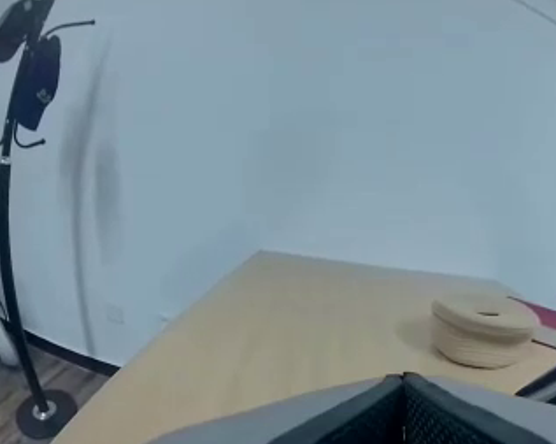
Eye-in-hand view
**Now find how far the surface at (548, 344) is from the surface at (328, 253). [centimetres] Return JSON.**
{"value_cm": 77.7}

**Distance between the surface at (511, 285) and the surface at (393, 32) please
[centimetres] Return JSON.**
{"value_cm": 122.0}

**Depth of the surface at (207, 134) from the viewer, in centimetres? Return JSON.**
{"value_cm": 104.7}

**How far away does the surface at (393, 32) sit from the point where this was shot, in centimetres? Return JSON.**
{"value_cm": 87.1}

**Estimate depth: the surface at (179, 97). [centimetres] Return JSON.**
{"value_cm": 105.7}

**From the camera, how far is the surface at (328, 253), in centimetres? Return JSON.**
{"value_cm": 99.6}

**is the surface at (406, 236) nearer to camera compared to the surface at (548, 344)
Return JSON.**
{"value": false}

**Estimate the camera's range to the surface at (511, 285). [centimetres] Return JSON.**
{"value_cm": 83.7}

